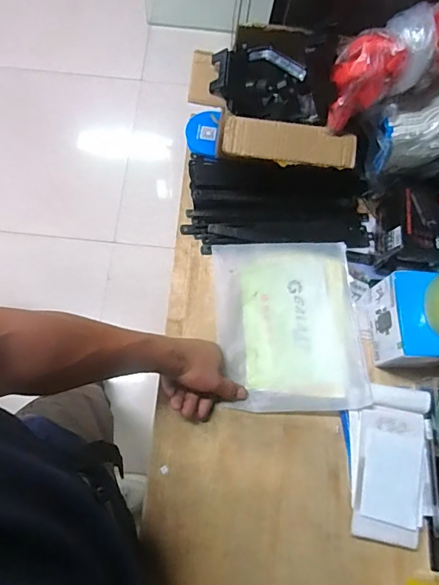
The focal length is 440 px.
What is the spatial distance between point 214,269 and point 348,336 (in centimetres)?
22.1

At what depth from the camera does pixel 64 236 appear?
1.563m

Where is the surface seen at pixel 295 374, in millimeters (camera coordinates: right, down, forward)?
(106, 115, 638)

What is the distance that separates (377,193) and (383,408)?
13.06 inches

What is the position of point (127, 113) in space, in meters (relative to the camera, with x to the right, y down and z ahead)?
(-0.388, -0.753, 1.783)

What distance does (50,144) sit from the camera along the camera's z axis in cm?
173.9

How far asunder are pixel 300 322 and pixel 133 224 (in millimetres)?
1083

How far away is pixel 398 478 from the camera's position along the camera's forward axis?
0.580 meters

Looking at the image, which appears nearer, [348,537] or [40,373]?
[40,373]

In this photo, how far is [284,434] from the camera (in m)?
0.621

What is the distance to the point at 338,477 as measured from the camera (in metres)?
0.611

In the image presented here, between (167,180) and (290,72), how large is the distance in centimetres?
116.1

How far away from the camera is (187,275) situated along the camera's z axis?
68.1 centimetres

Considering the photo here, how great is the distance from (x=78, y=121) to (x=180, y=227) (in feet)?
4.418

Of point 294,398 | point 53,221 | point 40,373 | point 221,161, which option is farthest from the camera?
point 53,221

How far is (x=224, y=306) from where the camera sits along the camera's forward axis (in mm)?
665

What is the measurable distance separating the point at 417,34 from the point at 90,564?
0.638 m

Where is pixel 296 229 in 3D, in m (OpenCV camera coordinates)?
(0.120, -0.102, 0.701)

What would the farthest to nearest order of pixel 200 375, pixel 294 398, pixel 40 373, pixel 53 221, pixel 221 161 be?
1. pixel 53 221
2. pixel 221 161
3. pixel 294 398
4. pixel 200 375
5. pixel 40 373

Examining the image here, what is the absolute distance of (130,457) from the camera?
132.4 centimetres

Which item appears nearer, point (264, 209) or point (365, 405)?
point (365, 405)

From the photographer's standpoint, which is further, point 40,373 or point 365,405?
point 365,405

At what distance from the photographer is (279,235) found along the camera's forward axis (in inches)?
27.42
